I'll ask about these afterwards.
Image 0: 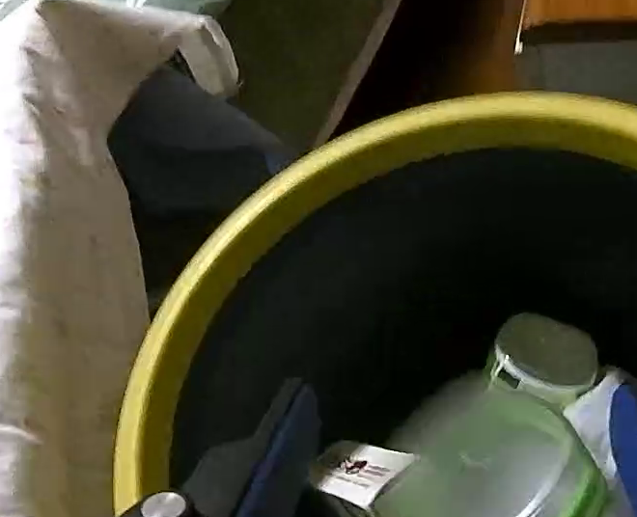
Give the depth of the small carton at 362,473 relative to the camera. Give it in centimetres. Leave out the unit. 21.2
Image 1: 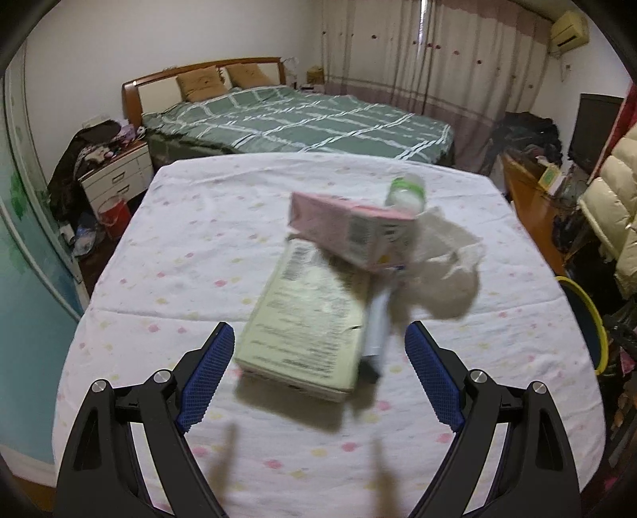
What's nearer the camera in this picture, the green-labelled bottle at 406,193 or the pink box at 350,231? pink box
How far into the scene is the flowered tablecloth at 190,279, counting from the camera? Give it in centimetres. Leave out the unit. 21.2
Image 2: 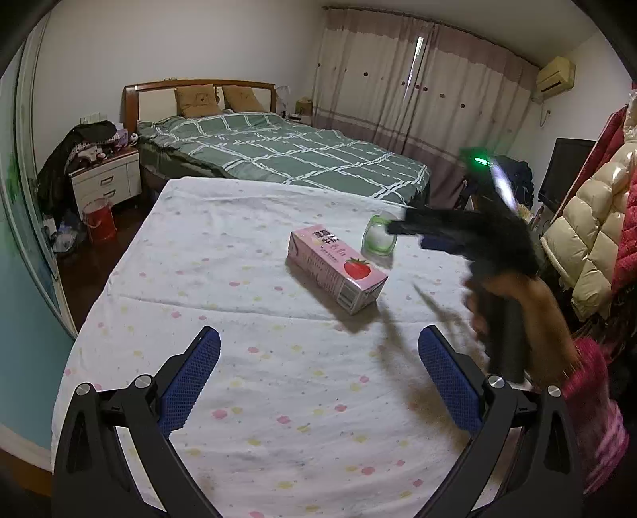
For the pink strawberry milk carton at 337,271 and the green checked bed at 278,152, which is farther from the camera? green checked bed
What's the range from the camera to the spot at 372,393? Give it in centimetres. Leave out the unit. 19.5
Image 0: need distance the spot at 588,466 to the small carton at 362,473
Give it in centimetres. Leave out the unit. 8.4
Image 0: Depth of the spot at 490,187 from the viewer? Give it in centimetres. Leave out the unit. 23.0
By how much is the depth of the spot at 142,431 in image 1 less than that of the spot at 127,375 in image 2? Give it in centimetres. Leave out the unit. 3.8
